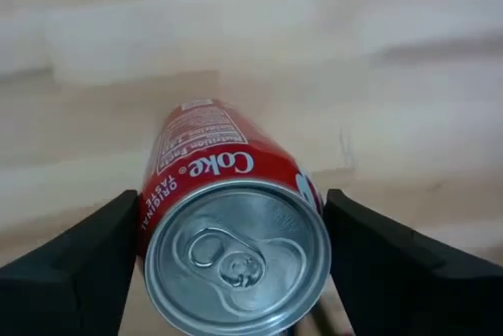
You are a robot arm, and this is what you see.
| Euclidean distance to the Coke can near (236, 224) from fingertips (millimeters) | 17 |
